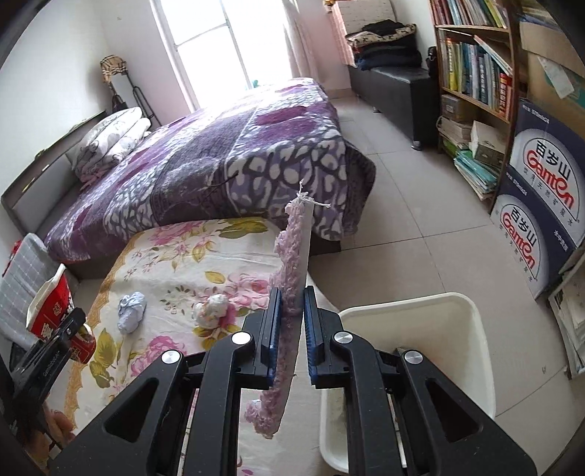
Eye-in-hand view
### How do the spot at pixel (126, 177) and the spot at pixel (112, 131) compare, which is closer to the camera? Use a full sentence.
Comparing the spot at pixel (126, 177) and the spot at pixel (112, 131), the smaller distance from the camera belongs to the spot at pixel (126, 177).

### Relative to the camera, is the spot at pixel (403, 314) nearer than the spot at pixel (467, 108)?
yes

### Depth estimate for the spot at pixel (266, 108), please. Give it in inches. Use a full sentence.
The spot at pixel (266, 108) lies at roughly 31.8 inches from the camera.

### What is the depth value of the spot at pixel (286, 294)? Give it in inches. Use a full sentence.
Along the camera's viewing axis, the spot at pixel (286, 294) is 4.5 inches out.

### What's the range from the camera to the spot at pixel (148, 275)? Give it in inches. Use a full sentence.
Relative to the camera, the spot at pixel (148, 275) sits at a depth of 16.8 inches.

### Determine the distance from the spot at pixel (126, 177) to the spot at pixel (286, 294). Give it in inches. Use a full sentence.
A straight line from the spot at pixel (126, 177) to the spot at pixel (286, 294) would be 42.4 inches long.

